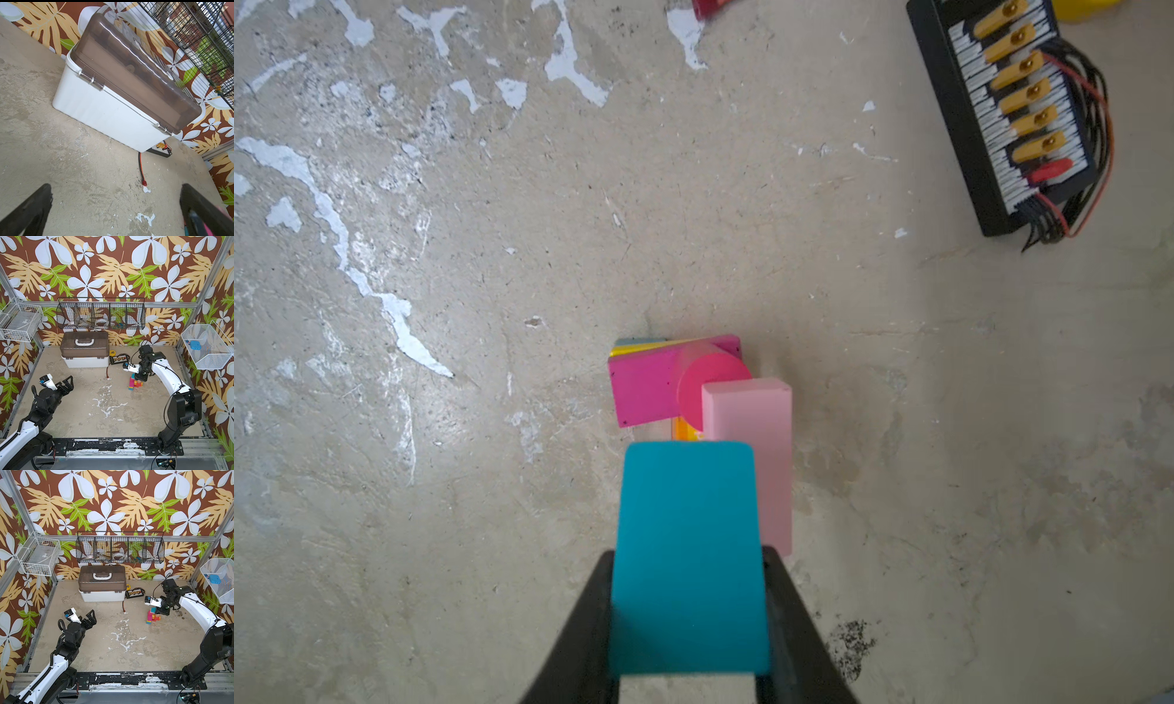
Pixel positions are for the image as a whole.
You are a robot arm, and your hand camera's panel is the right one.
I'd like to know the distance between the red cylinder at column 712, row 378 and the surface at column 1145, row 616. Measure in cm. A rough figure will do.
45 centimetres
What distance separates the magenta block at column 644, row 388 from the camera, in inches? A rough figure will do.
7 inches
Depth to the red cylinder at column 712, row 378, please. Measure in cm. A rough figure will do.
15 centimetres
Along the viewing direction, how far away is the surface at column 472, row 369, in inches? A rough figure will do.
8 inches
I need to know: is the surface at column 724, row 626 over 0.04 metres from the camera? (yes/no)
yes
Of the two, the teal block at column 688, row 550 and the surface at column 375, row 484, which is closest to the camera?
the teal block at column 688, row 550
